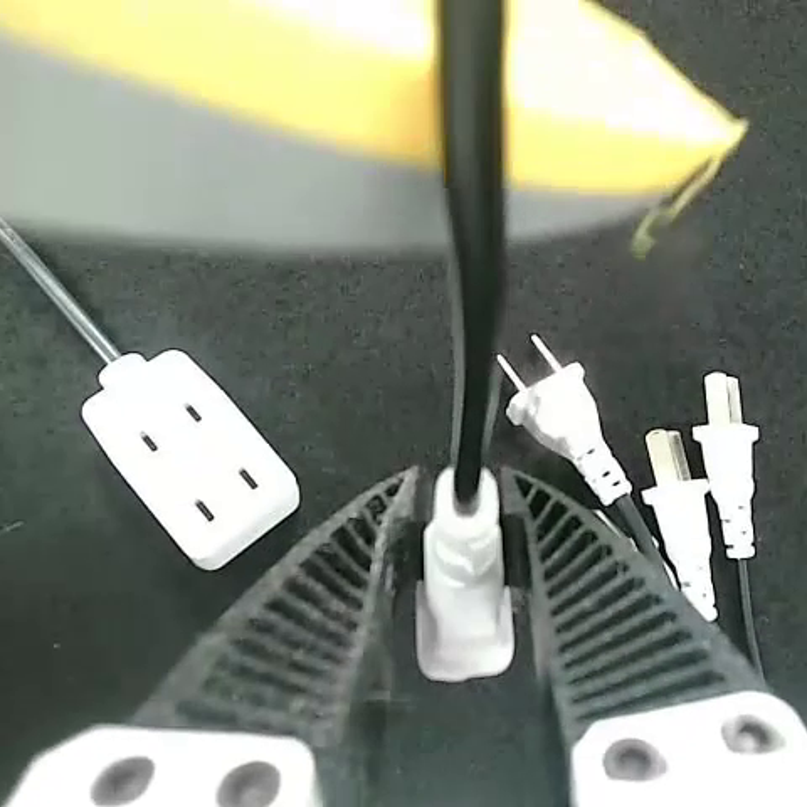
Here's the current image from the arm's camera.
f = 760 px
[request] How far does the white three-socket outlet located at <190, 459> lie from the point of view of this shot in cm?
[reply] 18.4cm
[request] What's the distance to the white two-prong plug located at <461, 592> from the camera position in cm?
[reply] 11.8cm
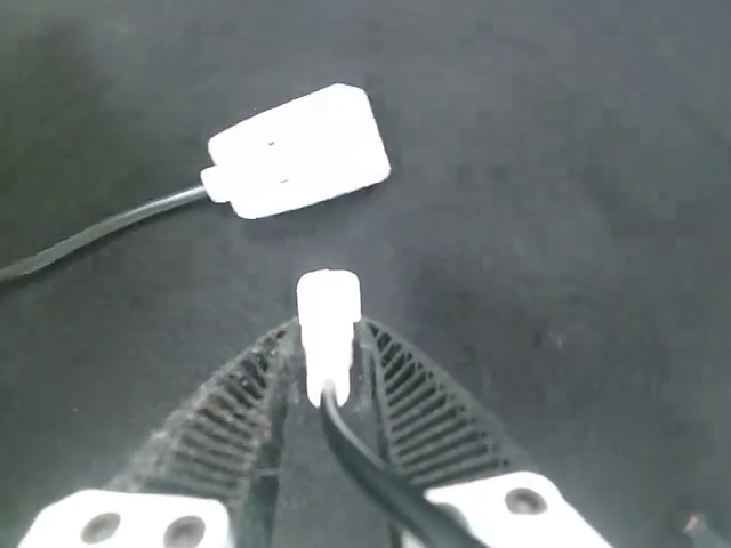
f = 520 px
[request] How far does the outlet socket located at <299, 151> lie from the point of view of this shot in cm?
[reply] 16.6cm
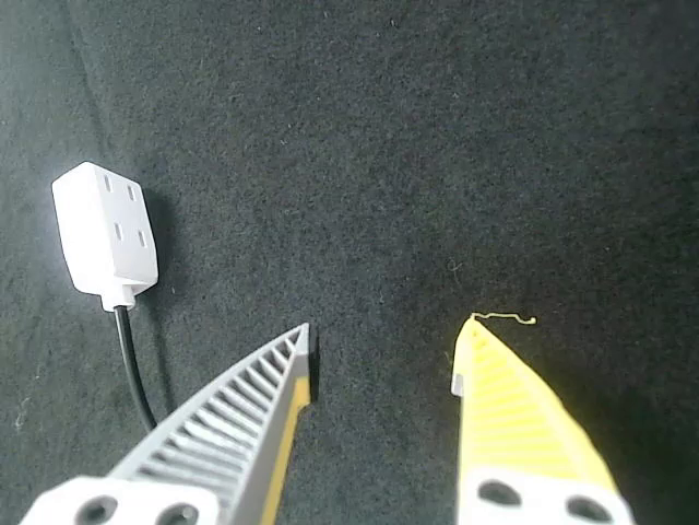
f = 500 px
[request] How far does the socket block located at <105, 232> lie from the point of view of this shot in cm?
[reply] 18.8cm
